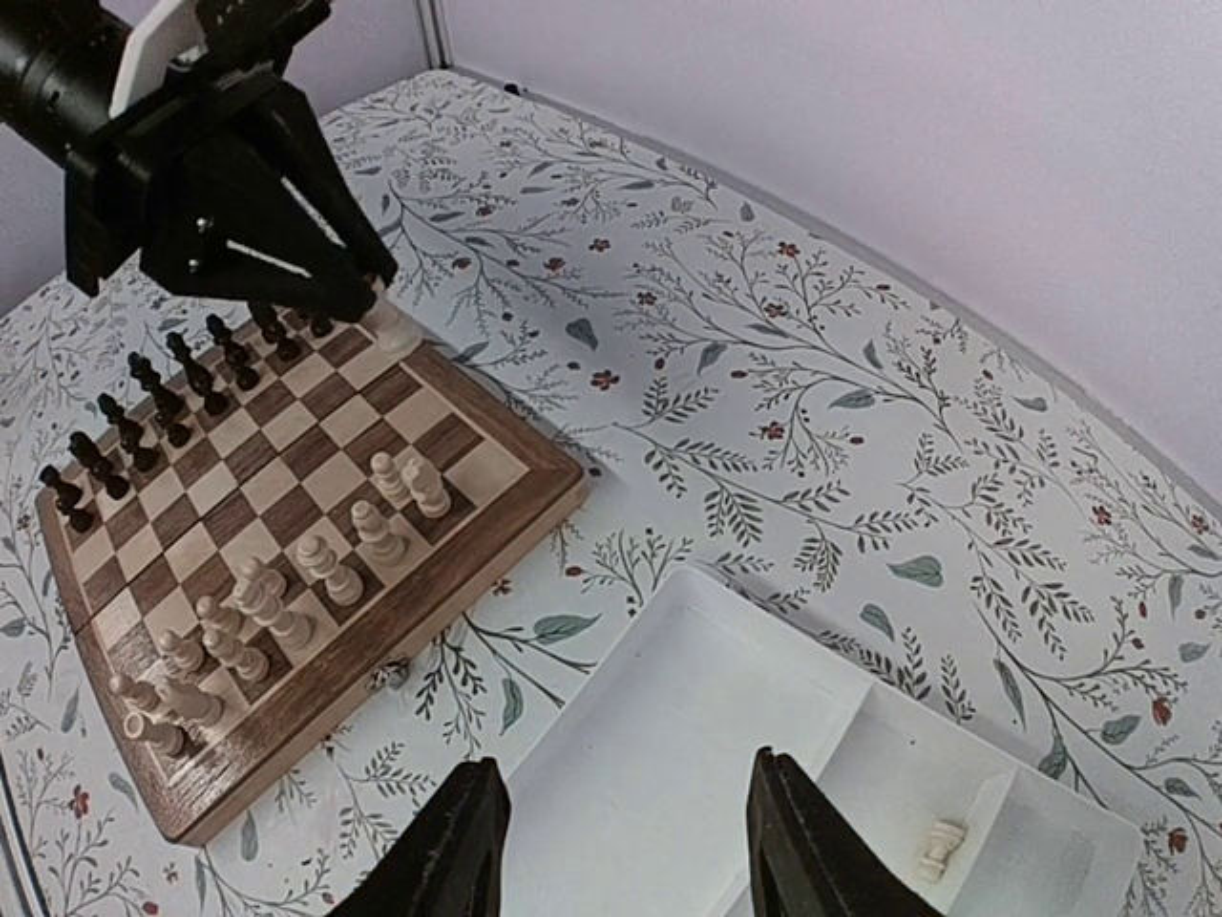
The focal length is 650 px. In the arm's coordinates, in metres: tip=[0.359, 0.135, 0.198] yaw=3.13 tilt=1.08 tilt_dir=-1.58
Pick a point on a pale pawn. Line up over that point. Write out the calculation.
Pale pawn: at (388, 549)
Where the gripper would land: (633, 839)
Offset right in the picture ≈ -0.115 m
Offset up in the picture ≈ 0.131 m
Picture right, in the arm's axes = (cos(yaw), sin(yaw)) = (cos(3.13), sin(3.13)) = (-1.000, 0.012)
Picture up, in the arm's axes = (-sin(yaw), cos(yaw)) = (-0.012, -1.000)
Move = offset right * picture right + offset up * picture up = -0.115 * (-1.000, 0.012) + 0.131 * (-0.012, -1.000) = (0.113, -0.132) m
Goal = tip + move = (0.359, 0.135) + (0.113, -0.132) = (0.472, 0.003) m
Distance to move = sqrt(0.113^2 + (-0.132)^2) = 0.174 m
Lined up to begin with (within 0.02 m)? 0.174 >= 0.02, so no
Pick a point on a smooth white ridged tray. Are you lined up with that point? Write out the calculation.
Smooth white ridged tray: at (631, 791)
Where the gripper would land: (633, 839)
Offset right in the picture ≈ -0.001 m
Offset up in the picture ≈ 0.022 m
Picture right, in the arm's axes = (cos(yaw), sin(yaw)) = (cos(3.13), sin(3.13)) = (-1.000, 0.012)
Picture up, in the arm's axes = (-sin(yaw), cos(yaw)) = (-0.012, -1.000)
Move = offset right * picture right + offset up * picture up = -0.001 * (-1.000, 0.012) + 0.022 * (-0.012, -1.000) = (0.001, -0.022) m
Goal = tip + move = (0.359, 0.135) + (0.001, -0.022) = (0.360, 0.113) m
Distance to move = sqrt(0.001^2 + (-0.022)^2) = 0.022 m
Lined up (within 0.02 m)? 0.022 >= 0.02, so no
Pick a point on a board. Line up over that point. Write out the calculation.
Board: at (270, 472)
Where the gripper would land: (633, 839)
Offset right in the picture ≈ -0.202 m
Offset up in the picture ≈ 0.184 m
Picture right, in the arm's axes = (cos(yaw), sin(yaw)) = (cos(3.13), sin(3.13)) = (-1.000, 0.012)
Picture up, in the arm's axes = (-sin(yaw), cos(yaw)) = (-0.012, -1.000)
Move = offset right * picture right + offset up * picture up = -0.202 * (-1.000, 0.012) + 0.184 * (-0.012, -1.000) = (0.200, -0.186) m
Goal = tip + move = (0.359, 0.135) + (0.200, -0.186) = (0.559, -0.051) m
Distance to move = sqrt(0.200^2 + (-0.186)^2) = 0.273 m
Lined up to begin with (within 0.02 m)? 0.273 >= 0.02, so no
